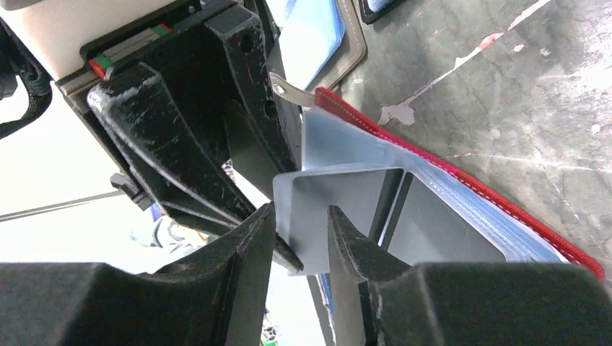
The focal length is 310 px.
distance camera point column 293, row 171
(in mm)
159
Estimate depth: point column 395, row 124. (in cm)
17.8
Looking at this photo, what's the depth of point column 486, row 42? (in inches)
4.7
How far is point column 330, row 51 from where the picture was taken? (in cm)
20.2
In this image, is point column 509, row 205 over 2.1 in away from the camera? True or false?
True.
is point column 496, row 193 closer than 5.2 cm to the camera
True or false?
False.
